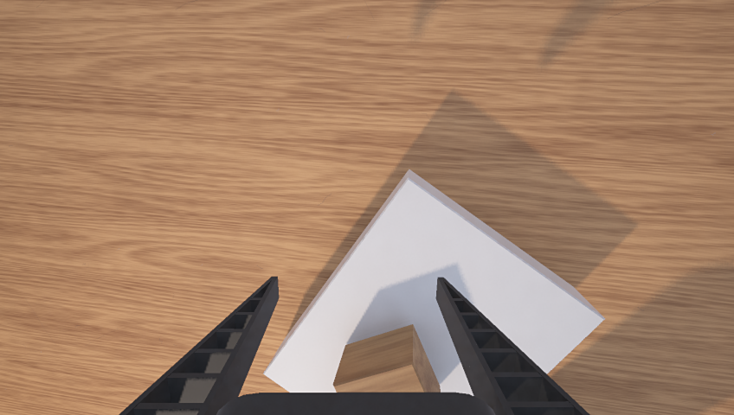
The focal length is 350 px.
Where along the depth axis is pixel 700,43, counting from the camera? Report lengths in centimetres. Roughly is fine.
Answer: 19 cm
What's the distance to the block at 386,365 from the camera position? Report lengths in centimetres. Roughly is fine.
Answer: 18 cm
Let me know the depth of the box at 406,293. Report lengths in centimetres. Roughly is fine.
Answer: 20 cm
